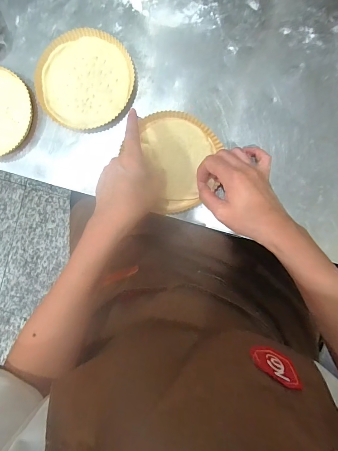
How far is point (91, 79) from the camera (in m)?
0.426
